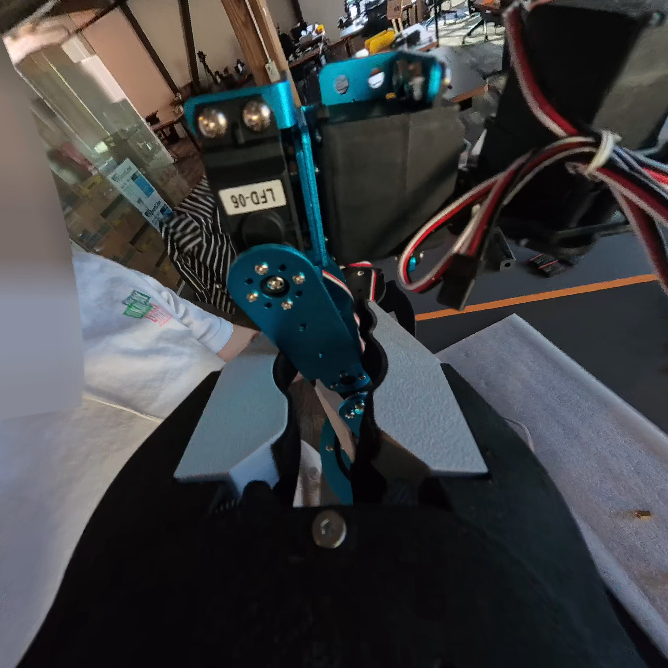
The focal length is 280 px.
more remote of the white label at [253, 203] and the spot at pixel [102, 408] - the spot at pixel [102, 408]
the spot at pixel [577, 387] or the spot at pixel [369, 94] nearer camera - the spot at pixel [369, 94]
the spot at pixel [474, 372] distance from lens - 34.3cm
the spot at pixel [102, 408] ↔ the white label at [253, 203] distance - 27.9cm
